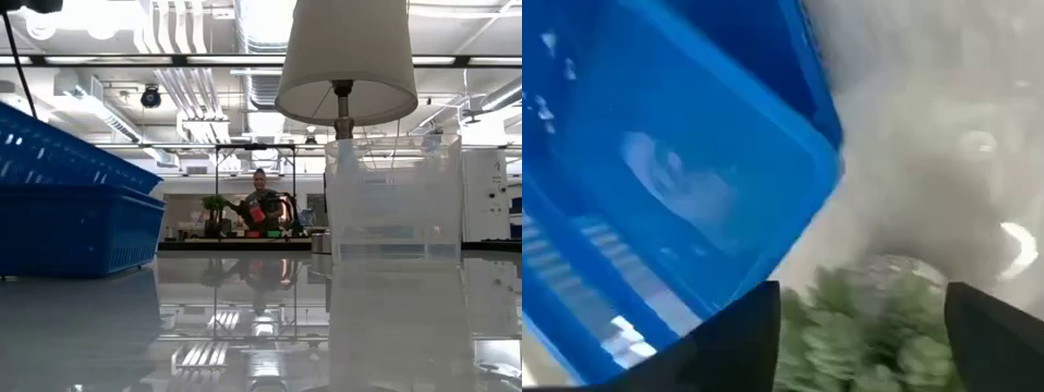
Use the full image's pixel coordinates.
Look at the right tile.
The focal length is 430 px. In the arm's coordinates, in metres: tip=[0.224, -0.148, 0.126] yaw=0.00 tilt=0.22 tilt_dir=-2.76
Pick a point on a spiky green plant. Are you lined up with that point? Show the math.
Spiky green plant: at (861, 351)
Where the gripper would land: (896, 155)
Error right in the picture ~ -0.003 m
Error up in the picture ~ -0.047 m
Picture right, in the arm's axes = (cos(yaw), sin(yaw)) = (cos(0.00), sin(0.00)) = (1.000, 0.000)
Picture up, in the arm's axes = (-sin(yaw), cos(yaw)) = (0.000, 1.000)
Move = error right * picture right + error up * picture up = -0.003 * (1.000, 0.000) + (-0.047) * (0.000, 1.000) = (-0.003, -0.047) m
New position = tip + move = (0.224, -0.148) + (-0.003, -0.047) = (0.221, -0.195) m
Length of the move = sqrt((-0.003)**2 + (-0.047)**2) = 0.047 m
Lined up (within 0.02 m)? 0.047 >= 0.02, so no
